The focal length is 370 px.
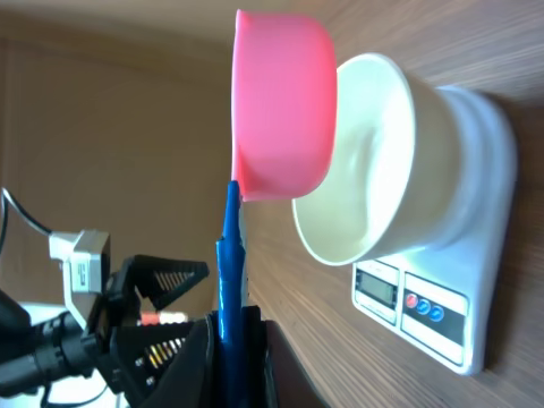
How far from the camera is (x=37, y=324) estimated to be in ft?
1.018

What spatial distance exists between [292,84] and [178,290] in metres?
0.310

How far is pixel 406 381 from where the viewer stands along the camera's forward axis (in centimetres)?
35.1

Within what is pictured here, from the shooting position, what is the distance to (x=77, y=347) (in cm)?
29.1

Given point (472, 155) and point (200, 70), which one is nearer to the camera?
point (472, 155)

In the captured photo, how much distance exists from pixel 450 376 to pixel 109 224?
0.877 meters

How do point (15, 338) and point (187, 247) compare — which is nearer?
point (15, 338)

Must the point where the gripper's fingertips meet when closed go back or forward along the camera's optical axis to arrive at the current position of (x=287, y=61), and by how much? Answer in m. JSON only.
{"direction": "forward", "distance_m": 0.028}

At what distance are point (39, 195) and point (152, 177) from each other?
11.37 inches

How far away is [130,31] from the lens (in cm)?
91.4

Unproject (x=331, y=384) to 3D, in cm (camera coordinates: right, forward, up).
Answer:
(7.3, 46.2, -22.4)

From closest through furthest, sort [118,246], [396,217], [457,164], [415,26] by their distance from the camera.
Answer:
[396,217], [457,164], [415,26], [118,246]

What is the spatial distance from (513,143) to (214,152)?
2.740ft

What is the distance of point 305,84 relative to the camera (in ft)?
0.403

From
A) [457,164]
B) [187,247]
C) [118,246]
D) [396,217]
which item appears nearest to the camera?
[396,217]

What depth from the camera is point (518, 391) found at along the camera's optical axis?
0.258 metres

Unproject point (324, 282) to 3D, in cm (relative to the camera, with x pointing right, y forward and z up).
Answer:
(7.0, 50.4, -10.6)

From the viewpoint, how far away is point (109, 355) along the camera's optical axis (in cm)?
27.0

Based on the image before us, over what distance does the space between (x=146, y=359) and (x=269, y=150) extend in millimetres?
222

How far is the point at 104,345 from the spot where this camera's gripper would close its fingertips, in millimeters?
237

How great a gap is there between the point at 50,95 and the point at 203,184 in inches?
17.69

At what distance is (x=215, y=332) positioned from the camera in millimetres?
85

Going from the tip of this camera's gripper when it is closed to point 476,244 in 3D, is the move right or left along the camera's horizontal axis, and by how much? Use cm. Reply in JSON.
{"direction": "right", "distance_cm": 15.2}

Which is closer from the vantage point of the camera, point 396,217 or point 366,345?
point 396,217

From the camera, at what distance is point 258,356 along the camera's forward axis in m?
0.078

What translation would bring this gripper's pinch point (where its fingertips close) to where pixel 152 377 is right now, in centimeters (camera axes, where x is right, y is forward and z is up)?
(-8.3, 17.9, -9.8)

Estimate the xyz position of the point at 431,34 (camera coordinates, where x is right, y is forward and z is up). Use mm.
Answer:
(152, 366, 163)
